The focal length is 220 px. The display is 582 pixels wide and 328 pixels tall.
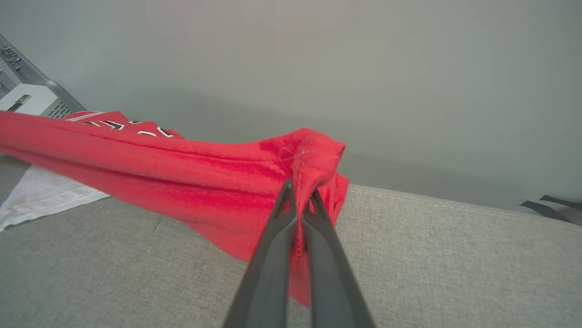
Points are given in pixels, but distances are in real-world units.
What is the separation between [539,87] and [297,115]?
0.295m

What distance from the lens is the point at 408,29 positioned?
0.219 m

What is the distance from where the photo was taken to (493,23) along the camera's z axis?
19.3 centimetres

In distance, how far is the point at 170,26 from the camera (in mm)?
291

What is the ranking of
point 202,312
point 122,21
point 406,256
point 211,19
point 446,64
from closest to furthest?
point 202,312 < point 406,256 < point 446,64 < point 211,19 < point 122,21

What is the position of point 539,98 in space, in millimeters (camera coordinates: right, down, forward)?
(280, -72, 236)

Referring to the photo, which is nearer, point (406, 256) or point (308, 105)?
point (406, 256)

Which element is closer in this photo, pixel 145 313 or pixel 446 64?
pixel 145 313

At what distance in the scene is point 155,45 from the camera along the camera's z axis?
0.328m

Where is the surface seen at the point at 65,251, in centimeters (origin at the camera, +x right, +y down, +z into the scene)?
(-18.5, 7.2, 17.4)

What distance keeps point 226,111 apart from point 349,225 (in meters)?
0.318

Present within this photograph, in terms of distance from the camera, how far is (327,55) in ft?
0.879

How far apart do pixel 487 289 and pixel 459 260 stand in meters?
0.024

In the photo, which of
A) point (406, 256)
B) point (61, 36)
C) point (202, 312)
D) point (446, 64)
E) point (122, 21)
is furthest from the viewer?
point (61, 36)

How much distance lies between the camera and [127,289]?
0.516ft

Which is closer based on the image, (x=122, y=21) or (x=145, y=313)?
(x=145, y=313)

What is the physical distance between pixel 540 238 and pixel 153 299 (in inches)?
12.11

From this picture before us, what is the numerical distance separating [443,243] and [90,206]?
309mm

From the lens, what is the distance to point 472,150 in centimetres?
33.1

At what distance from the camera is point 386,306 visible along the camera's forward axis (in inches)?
5.86

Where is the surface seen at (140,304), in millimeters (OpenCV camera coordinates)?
(-105, 98, 151)

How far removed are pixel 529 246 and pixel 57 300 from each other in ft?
1.201

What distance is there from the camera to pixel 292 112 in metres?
0.368
